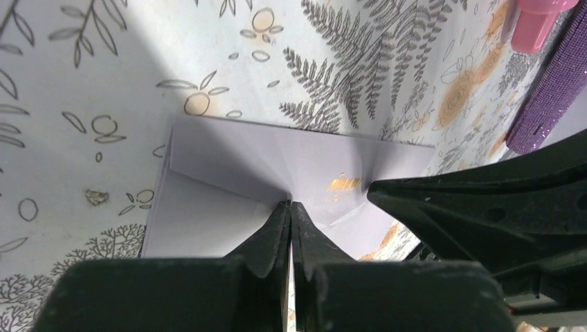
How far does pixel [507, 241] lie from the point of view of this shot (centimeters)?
~14.1 cm
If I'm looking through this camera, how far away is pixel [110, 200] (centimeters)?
~9.3 cm
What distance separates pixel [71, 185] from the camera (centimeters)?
~8.3 cm
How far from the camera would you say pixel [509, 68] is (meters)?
~0.262 m
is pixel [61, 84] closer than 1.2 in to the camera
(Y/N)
N
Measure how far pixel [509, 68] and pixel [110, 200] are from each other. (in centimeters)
~31.7 cm
